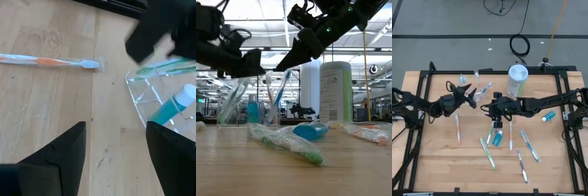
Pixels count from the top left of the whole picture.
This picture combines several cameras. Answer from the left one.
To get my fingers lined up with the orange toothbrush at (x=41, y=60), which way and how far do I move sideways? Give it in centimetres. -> Left: 10.6 centimetres
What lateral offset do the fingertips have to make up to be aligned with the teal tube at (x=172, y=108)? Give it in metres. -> Right: 0.087 metres
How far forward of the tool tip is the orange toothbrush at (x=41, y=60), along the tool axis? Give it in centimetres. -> 19.5 centimetres
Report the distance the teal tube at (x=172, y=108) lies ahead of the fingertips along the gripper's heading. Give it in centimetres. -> 12.1 centimetres
